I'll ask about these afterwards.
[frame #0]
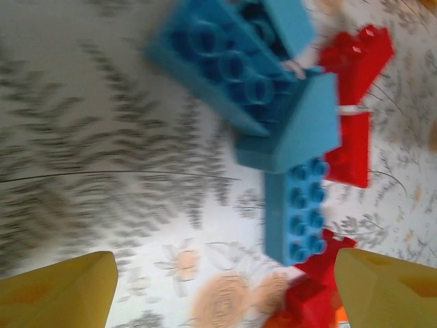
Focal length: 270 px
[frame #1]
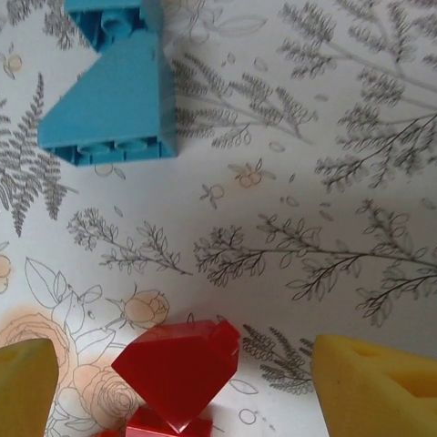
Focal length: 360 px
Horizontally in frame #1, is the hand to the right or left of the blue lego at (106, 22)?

right

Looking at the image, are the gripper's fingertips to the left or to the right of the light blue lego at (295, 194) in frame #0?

left

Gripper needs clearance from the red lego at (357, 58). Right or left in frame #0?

left

